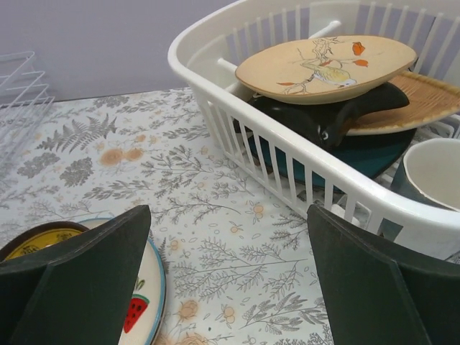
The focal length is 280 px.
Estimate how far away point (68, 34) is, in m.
0.530
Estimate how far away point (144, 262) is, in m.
0.324
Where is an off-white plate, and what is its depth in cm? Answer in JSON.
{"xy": [328, 70], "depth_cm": 35.4}
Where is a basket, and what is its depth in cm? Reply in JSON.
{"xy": [205, 54], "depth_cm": 38.7}
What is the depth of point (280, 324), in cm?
28.4
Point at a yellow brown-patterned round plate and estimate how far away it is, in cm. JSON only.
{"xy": [42, 236], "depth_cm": 31.2}
